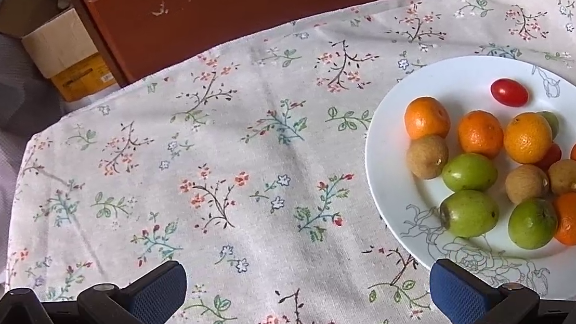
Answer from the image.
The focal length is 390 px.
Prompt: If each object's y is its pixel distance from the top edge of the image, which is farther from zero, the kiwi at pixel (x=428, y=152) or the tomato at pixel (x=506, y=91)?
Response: the kiwi

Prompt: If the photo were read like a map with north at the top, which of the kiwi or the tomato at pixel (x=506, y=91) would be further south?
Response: the kiwi

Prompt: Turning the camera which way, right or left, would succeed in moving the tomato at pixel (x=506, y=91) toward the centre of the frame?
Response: right

